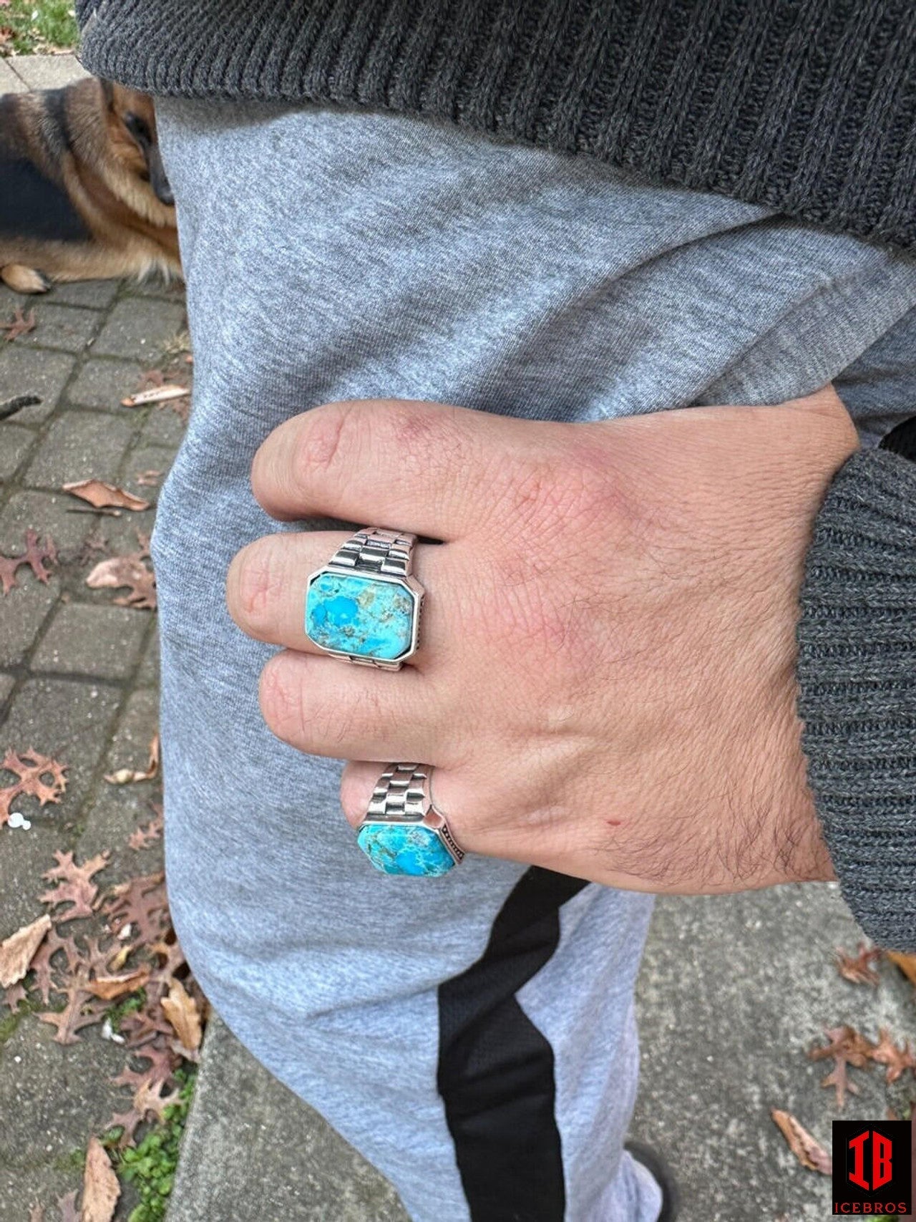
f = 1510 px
Tell me if pixel (519, 259) is farther away than pixel (242, 805).

no

Is the large turquoise ring at (366, 600) less than 40 centimetres from the camera?

yes

How far does pixel (422, 83) sit from the turquoise stone at (359, 615)? A rough figure will do.

9 centimetres

What's the distance between pixel (519, 259) and the large turquoise ring at (366, 600)? A rough figure will do.

It's about 6 centimetres.

What's the depth of the turquoise stone at (359, 615) in this frame? A rough figure will do.

Close to 25 centimetres.

